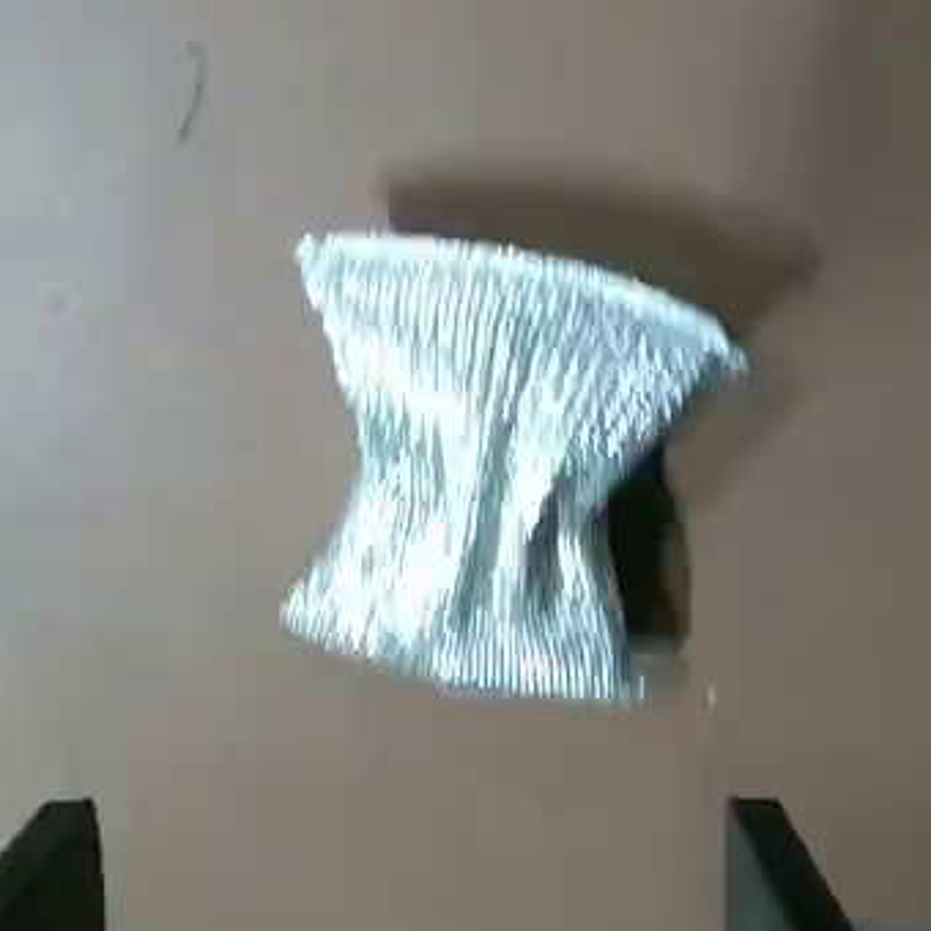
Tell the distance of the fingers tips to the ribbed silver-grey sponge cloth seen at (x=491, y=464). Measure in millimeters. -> Looks like 87 millimetres.
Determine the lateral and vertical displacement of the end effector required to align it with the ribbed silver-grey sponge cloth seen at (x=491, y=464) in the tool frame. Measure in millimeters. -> You'd move 11 millimetres right and 41 millimetres up.
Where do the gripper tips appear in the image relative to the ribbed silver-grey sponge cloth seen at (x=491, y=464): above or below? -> The gripper tips appear below the ribbed silver-grey sponge cloth seen at (x=491, y=464) in the image.
